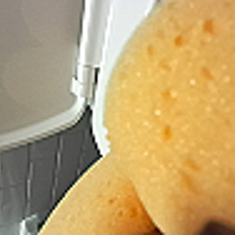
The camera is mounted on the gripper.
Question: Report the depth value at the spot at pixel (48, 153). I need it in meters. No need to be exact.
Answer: 0.70

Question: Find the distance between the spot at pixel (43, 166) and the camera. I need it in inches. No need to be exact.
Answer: 28

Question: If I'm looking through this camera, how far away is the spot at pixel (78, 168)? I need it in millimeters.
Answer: 785

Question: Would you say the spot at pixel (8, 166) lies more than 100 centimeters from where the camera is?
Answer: No

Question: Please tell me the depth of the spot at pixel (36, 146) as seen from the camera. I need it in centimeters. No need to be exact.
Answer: 66

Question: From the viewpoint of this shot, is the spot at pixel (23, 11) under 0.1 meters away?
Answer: No

